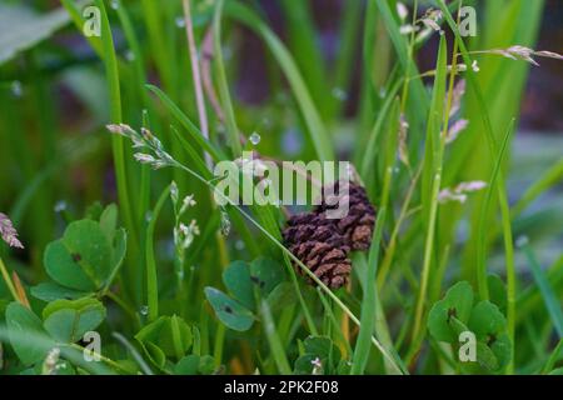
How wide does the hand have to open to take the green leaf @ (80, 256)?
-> 1.3 centimeters
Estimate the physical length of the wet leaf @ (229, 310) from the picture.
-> 1.2 centimeters
